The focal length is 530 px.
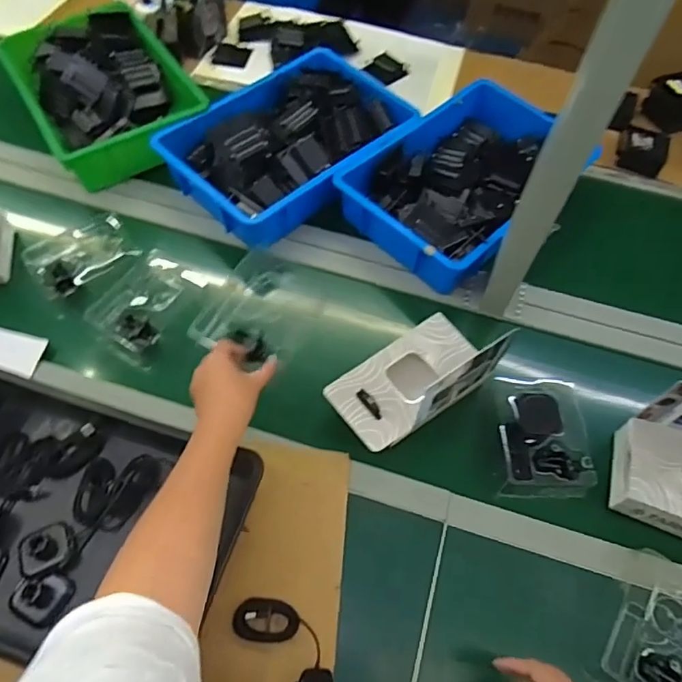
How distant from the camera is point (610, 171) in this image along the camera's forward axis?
1.051 metres

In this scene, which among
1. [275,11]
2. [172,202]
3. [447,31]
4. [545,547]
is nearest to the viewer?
[545,547]

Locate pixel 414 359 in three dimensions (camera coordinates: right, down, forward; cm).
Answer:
(10.6, 2.7, 76.2)

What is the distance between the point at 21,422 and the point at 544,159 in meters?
0.787

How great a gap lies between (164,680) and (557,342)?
3.860ft

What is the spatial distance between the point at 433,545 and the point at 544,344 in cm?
77.9

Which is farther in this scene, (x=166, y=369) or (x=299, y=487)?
(x=166, y=369)

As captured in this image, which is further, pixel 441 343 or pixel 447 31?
pixel 447 31

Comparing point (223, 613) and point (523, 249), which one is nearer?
point (223, 613)

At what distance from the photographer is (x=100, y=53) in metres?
1.038

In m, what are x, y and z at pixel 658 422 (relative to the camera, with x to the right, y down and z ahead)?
(0.429, 0.110, 0.712)

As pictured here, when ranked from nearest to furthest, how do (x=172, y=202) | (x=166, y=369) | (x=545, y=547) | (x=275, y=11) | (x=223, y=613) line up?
(x=223, y=613) → (x=545, y=547) → (x=166, y=369) → (x=172, y=202) → (x=275, y=11)

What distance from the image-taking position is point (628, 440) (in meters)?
0.709

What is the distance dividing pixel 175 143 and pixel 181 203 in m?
0.134

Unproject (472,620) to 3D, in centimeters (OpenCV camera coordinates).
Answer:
(17.7, 37.7, 71.0)

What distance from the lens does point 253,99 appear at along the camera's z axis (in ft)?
3.165

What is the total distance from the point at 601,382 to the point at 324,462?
84.4cm

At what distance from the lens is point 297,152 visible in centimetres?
89.9

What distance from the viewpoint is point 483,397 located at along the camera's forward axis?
79.4cm

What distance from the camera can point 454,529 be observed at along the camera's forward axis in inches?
31.03

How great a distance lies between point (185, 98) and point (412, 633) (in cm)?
97.8

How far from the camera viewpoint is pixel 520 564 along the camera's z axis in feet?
2.355

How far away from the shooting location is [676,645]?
59.8 cm
